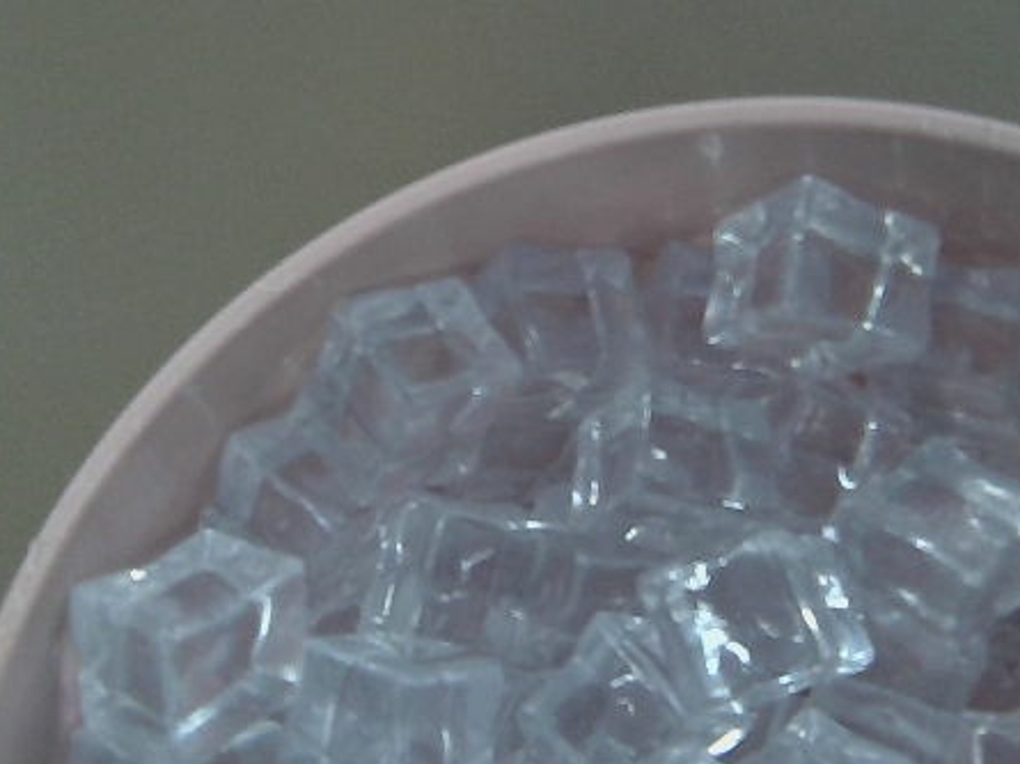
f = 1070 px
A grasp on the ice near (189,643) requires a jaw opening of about three centimetres.
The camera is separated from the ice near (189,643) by fourteen centimetres.
